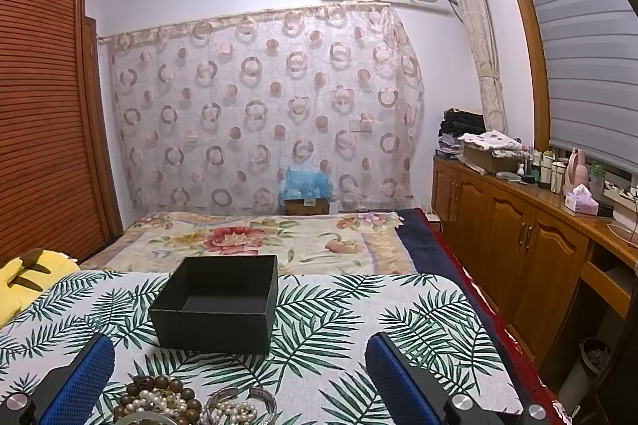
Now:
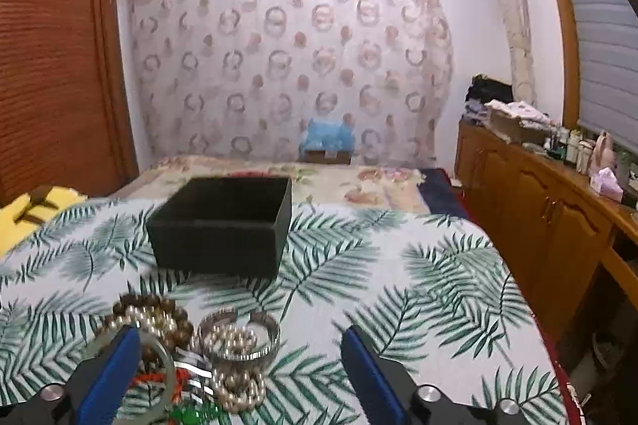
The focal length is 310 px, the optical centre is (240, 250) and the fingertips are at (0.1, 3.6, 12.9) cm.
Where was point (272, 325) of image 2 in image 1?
[268, 398]
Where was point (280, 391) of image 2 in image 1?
out of view
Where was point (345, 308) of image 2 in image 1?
[331, 377]
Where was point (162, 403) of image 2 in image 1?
out of view
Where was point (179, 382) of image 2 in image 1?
out of view
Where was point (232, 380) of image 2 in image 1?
out of view
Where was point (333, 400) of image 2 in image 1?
out of view
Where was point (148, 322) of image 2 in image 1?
[161, 403]
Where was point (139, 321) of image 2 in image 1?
[153, 401]
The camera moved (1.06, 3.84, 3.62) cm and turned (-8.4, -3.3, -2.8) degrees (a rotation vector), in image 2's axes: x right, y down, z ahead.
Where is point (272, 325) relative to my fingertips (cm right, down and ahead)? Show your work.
Match in image 1: (268, 398)
Lens distortion: too large to triangulate
Estimated depth ≈ 23.5 cm
Right of the camera = (x − centre x) × depth / focal length = (272 − 240) × 23.5 / 310 = 2.4 cm
Down from the camera = (y − centre y) × depth / focal length = (325 − 250) × 23.5 / 310 = 5.7 cm
Offset = (right, down, depth) − fingertips = (2.4, 5.7, 23.5) − (0.1, 3.6, 12.9) = (2.3, 2.1, 10.6) cm
Is that point where the fingertips would close? no
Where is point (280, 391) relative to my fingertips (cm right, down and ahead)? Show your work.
Match in image 1: out of view, so can't triangulate
Estimated depth ≈ 19.0 cm
Right of the camera ≈ 2.6 cm
Down from the camera ≈ 9.4 cm
Offset = (right, down, depth) − fingertips = (2.6, 9.4, 19.0) − (0.1, 3.6, 12.9) = (2.5, 5.8, 6.1) cm
Is that point where the fingertips would close? no
